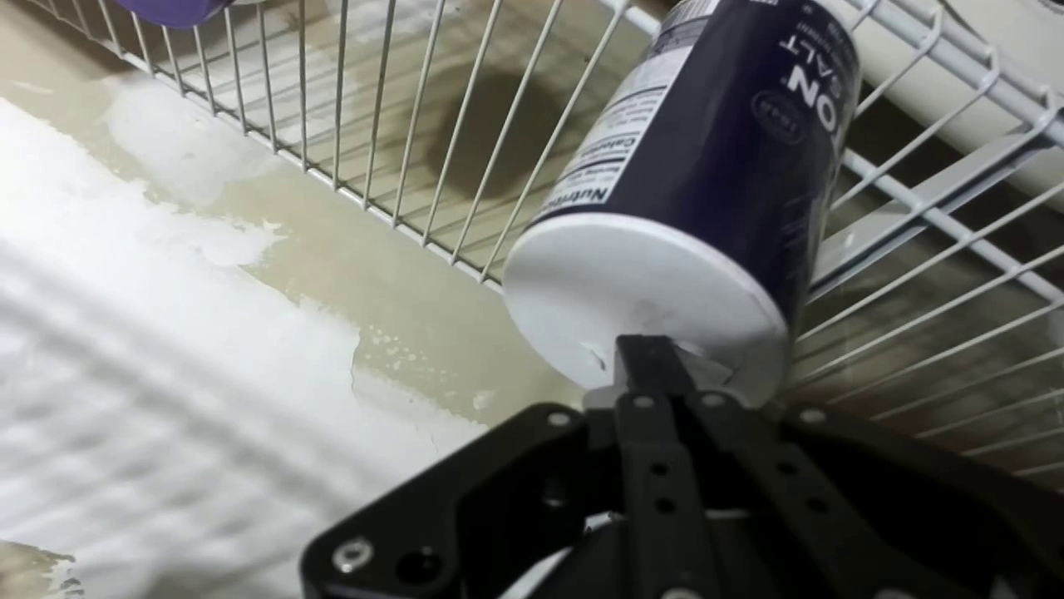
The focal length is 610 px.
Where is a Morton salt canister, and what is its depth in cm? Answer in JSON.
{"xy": [667, 244], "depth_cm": 14.3}
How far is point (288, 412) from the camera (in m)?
0.41
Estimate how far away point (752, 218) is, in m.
0.15
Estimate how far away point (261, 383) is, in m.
0.41
